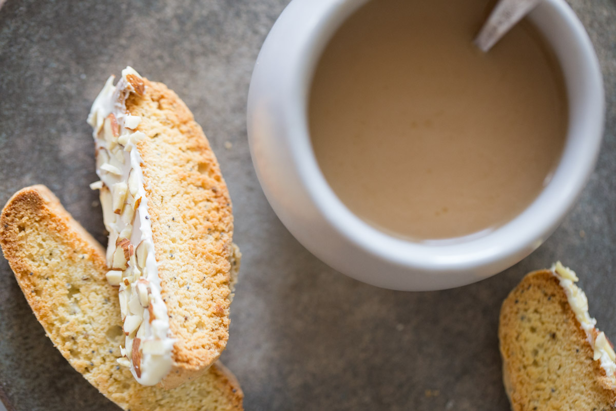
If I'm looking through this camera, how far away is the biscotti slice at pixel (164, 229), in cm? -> 23.6
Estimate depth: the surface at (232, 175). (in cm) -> 26.1
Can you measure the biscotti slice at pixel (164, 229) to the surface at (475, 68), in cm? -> 9.9
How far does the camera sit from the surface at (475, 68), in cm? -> 22.2
